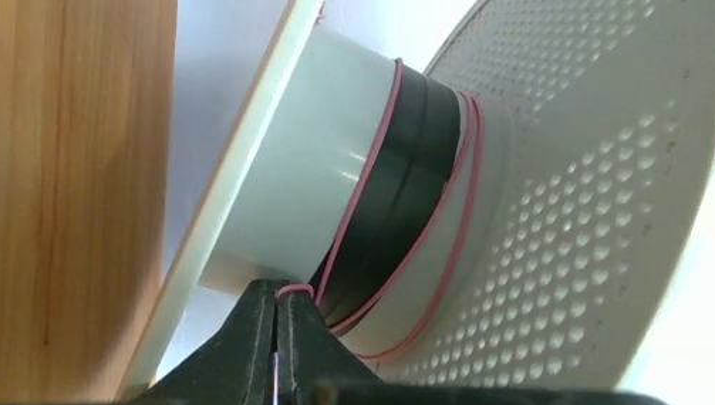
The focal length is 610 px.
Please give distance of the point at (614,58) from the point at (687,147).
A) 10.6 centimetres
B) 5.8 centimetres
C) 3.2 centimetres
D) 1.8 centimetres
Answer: C
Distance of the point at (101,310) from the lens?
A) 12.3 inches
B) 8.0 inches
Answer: B
